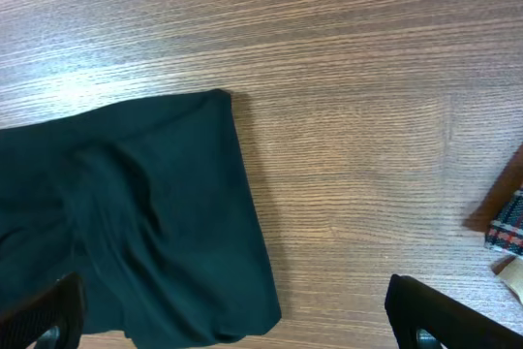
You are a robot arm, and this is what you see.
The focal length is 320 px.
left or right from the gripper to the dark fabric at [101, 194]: left
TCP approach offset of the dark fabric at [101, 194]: 16 cm
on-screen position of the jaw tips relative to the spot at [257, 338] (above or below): above
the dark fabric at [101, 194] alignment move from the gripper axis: 12 cm to the left, then 5 cm down
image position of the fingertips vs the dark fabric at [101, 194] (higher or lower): lower
